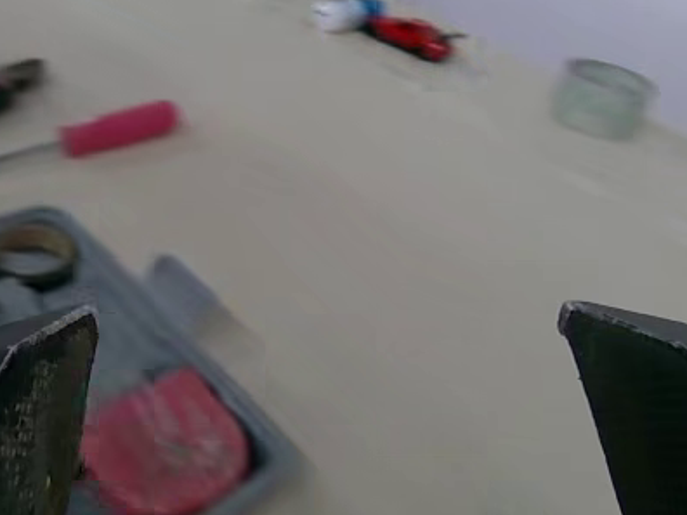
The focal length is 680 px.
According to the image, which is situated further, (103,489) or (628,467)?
(103,489)

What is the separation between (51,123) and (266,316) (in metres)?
0.23

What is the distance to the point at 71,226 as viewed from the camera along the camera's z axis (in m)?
0.34

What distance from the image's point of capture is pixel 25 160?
39.3 cm

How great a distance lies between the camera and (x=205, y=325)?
0.30 m

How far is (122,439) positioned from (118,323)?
0.07 metres

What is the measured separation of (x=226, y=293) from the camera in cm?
32.8

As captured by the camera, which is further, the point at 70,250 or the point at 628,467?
the point at 70,250

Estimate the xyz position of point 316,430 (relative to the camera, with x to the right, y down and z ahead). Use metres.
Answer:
(-0.012, 0.070, 0.275)

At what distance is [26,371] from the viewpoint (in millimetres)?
71

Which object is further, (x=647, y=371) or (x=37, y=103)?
(x=37, y=103)

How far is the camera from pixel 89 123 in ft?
1.34

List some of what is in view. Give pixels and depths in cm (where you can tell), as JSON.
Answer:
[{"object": "red tape measure", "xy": [157, 460], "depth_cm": 23.1}, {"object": "pink-handled screwdriver", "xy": [65, 134], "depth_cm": 40.2}, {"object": "red toy car", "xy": [412, 39], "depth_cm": 68.3}, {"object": "glass jar", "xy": [602, 94]}, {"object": "tape roll", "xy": [33, 250], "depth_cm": 31.6}, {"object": "bench", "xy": [405, 219]}]

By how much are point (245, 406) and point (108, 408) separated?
0.05 metres

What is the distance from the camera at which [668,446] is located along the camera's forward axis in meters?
0.08

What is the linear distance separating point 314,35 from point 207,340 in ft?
1.62

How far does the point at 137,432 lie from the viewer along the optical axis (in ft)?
0.78

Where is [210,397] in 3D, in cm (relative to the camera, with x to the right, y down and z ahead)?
(-5.3, 5.5, 26.1)
